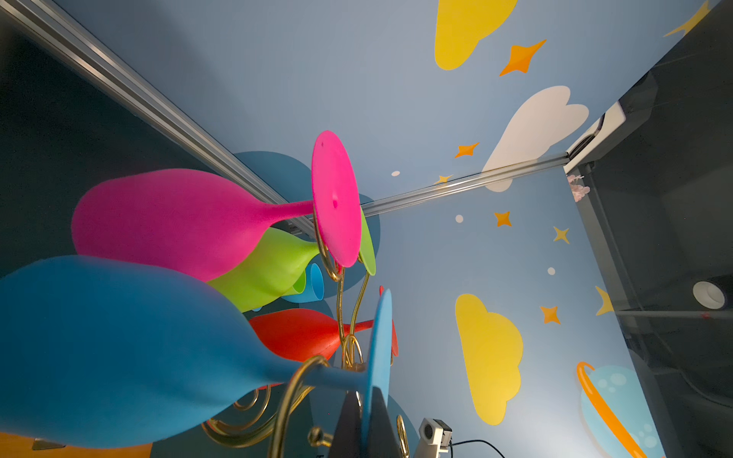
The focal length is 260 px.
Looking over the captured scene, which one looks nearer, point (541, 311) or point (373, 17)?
point (373, 17)

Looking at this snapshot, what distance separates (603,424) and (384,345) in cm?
96.2

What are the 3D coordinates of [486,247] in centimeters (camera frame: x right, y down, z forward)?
(40.1, -2.1, 82.3)

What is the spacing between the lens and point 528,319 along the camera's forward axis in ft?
2.52

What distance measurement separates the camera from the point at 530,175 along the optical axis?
2.721ft

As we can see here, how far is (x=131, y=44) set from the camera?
0.32 meters

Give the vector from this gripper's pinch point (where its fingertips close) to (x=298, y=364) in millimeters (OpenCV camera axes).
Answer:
(-23, -11, 6)

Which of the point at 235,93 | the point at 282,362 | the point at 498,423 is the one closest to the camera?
the point at 282,362

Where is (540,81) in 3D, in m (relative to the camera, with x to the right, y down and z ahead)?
(0.343, -0.310, 0.493)

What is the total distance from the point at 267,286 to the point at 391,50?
369 mm

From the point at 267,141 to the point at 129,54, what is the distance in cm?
22.4

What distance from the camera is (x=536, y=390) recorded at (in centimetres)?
73.8

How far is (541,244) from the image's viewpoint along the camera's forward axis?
0.79 metres

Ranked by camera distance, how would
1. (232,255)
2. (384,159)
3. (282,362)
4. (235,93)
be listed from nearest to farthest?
1. (282,362)
2. (232,255)
3. (235,93)
4. (384,159)

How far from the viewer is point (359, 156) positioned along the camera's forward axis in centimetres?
62.9

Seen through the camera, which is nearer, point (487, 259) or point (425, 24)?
point (425, 24)

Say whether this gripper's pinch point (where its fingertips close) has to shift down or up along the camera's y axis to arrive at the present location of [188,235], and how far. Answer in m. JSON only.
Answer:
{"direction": "up", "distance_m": 0.063}

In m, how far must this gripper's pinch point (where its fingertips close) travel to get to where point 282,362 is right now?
0.03

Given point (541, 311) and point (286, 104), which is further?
point (541, 311)

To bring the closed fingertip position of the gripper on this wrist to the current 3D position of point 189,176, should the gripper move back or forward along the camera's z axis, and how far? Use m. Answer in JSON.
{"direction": "forward", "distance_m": 0.091}

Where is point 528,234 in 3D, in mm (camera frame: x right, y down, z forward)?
(525, -59, 805)

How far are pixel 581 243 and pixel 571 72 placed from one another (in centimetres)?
48.8

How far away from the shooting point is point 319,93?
0.43m

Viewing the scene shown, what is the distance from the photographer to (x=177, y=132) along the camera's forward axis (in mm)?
394

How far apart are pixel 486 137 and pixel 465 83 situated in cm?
21.9

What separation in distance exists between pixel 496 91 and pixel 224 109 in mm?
499

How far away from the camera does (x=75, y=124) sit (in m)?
0.33
